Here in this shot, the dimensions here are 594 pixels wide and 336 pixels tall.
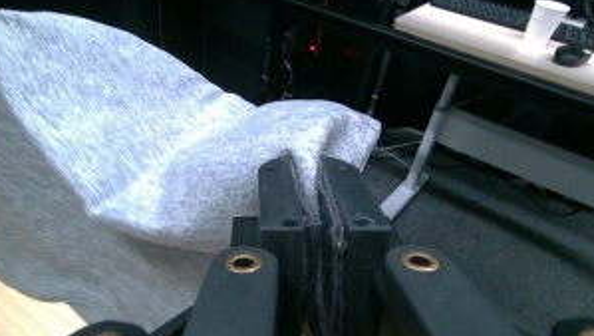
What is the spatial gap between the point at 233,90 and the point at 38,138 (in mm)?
1615

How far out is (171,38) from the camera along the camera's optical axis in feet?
5.05

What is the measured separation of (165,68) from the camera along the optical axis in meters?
0.19

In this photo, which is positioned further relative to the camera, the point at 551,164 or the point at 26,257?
the point at 551,164

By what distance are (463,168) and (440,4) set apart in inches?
38.02

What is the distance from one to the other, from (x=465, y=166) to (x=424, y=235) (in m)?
0.59

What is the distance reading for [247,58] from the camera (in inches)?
64.36

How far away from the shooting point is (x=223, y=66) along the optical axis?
5.570 ft

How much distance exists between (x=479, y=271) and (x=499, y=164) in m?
0.38

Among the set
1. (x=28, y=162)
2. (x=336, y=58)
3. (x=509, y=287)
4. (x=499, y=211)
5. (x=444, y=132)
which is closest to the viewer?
(x=28, y=162)

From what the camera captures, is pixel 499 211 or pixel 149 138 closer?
pixel 149 138

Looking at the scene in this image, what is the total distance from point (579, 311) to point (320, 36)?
1450 millimetres

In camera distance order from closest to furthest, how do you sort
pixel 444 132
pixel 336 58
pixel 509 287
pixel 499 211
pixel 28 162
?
pixel 28 162
pixel 509 287
pixel 444 132
pixel 499 211
pixel 336 58

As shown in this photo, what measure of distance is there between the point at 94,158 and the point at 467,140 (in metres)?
1.59

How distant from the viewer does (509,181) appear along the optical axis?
1989mm

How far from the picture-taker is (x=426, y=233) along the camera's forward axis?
1.61 meters

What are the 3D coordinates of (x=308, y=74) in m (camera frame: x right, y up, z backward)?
(0.054, 0.457, -2.115)

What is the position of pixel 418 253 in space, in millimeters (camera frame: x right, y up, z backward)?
(20, -14, -73)

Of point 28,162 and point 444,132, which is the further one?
point 444,132

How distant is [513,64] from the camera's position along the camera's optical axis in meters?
0.98

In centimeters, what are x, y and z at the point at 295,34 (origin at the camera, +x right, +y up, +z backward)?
(-1.2, 57.1, -184.7)

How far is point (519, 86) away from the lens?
893mm

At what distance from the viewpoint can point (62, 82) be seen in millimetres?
174
